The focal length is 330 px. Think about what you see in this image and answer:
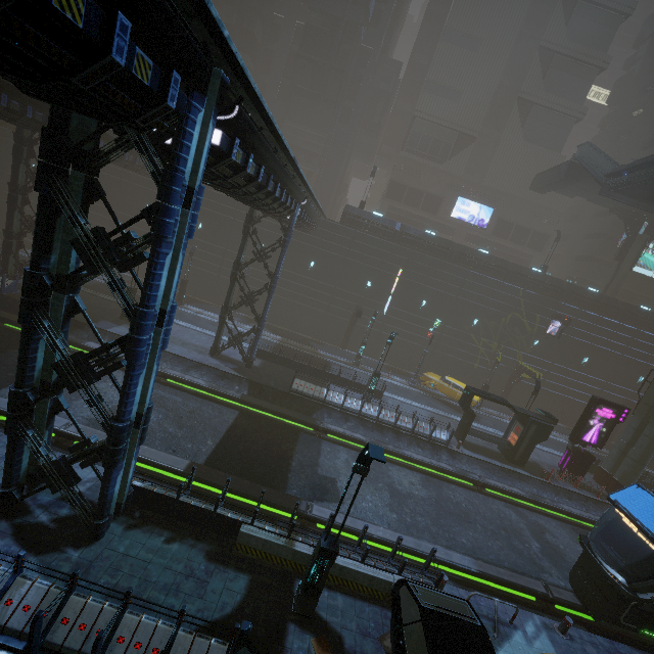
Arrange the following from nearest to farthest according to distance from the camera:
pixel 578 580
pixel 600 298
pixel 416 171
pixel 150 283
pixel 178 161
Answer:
pixel 178 161
pixel 150 283
pixel 578 580
pixel 600 298
pixel 416 171

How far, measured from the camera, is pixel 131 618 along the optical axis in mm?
6934

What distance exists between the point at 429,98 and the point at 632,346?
124 feet

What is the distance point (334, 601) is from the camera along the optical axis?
9.41m

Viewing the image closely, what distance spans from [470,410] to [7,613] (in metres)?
22.0

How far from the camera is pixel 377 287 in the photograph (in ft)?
111

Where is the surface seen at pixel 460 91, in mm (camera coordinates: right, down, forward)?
(17459, -30838, 42812)

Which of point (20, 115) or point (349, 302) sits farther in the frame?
point (349, 302)

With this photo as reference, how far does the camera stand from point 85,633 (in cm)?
666

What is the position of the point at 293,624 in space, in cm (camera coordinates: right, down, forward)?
(-86, 774, 849)

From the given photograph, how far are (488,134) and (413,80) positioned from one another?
12988 millimetres

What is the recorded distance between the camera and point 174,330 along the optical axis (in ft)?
80.0

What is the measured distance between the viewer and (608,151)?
47.8m

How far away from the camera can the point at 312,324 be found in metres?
35.0

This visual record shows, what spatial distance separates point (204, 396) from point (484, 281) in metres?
28.1

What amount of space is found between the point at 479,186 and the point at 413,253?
21.3m

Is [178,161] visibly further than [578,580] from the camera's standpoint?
No

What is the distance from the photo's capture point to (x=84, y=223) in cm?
713

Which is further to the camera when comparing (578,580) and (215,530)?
(578,580)

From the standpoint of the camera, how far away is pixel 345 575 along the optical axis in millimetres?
9727

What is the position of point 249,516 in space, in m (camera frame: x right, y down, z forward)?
(-2.59, 6.35, 10.96)

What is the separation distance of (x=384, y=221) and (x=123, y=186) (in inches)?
1049

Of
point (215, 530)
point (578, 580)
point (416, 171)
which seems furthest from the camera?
point (416, 171)
